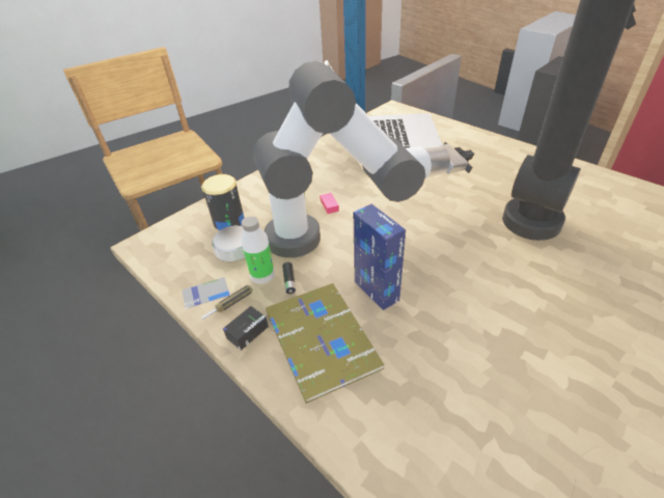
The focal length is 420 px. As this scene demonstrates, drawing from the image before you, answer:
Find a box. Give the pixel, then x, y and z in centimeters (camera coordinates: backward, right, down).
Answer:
[378,255], at (-69.0, 7.6, 1.1)

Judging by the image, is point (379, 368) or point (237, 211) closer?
point (379, 368)

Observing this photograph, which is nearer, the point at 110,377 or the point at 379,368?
the point at 379,368

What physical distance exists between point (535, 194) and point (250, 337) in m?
0.61

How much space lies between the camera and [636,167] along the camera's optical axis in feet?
7.65

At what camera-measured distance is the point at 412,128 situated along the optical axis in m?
1.26

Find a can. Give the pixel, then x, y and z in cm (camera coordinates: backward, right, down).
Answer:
(223, 201), at (-89.6, -23.3, -10.1)

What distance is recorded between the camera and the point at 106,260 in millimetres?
2087

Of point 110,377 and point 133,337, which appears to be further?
point 133,337

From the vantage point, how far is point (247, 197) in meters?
1.05

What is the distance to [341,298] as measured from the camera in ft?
2.54

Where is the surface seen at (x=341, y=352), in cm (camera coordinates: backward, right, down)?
(-68.7, 1.6, 17.0)

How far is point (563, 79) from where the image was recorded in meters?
0.69

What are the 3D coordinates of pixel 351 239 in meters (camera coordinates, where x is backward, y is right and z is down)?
(-0.914, 0.042, -0.022)

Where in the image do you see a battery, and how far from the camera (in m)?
(288, 278), 0.805 m

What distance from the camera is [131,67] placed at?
5.910ft

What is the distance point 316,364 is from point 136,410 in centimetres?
112.7

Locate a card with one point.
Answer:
(205, 293)

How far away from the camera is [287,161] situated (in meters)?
0.73

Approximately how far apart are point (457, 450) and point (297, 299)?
1.189 feet

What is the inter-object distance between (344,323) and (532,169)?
0.48 meters
